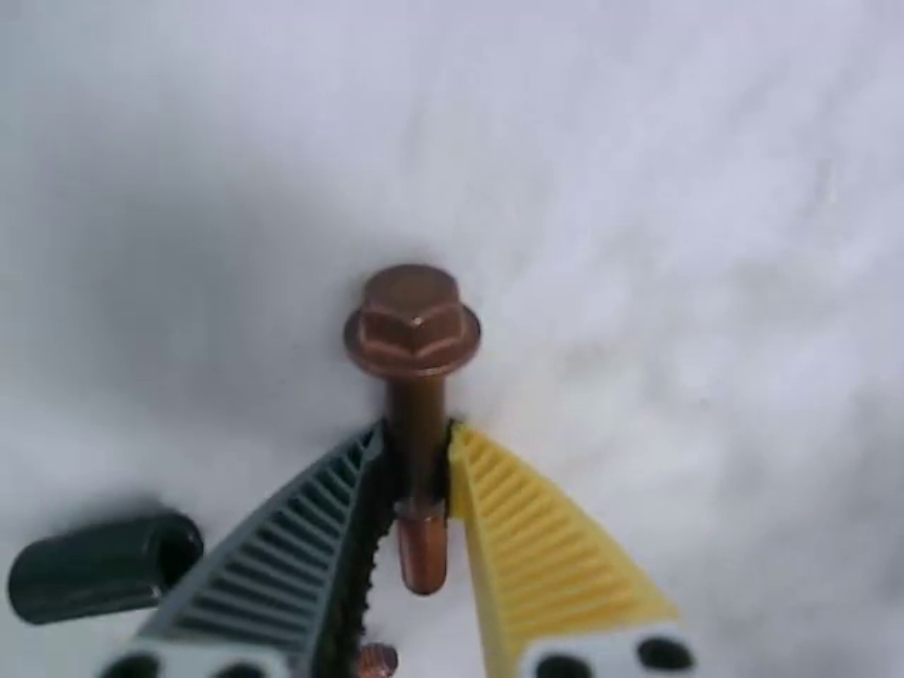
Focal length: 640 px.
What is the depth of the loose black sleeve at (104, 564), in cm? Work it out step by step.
True size: about 1.8 cm
Opposite edges: (95, 523), (115, 611)
Size in pixels = sqrt((115 - 95)^2 + (611 - 523)^2) = 90 px
Depth = focal length * true size / size in pixels = 640 * 1.8 / 90 = 12.8 cm
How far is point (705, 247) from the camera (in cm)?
10.4
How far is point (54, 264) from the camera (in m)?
0.110
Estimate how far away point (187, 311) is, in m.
0.113
